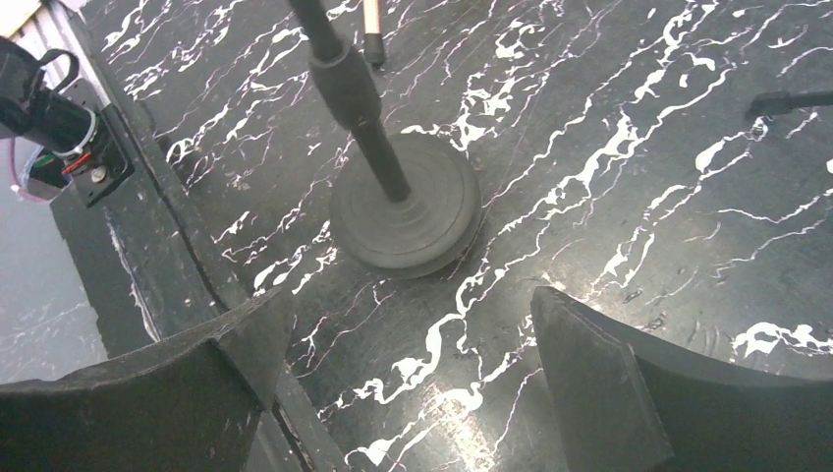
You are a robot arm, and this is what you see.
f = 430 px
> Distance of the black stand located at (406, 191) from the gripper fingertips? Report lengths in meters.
0.164
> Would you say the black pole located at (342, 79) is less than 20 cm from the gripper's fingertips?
Yes.
